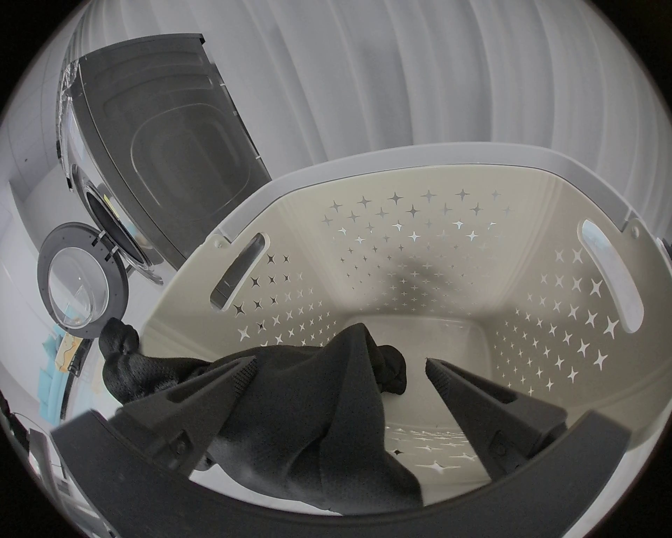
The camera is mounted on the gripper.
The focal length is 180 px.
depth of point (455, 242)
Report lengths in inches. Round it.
9 inches from the camera.
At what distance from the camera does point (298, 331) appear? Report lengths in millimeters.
That's 286 millimeters.
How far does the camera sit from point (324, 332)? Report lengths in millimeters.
Approximately 362 millimeters.
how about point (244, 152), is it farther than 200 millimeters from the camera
yes
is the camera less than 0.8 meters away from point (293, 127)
yes
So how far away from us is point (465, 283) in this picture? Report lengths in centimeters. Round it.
That's 27 centimeters.
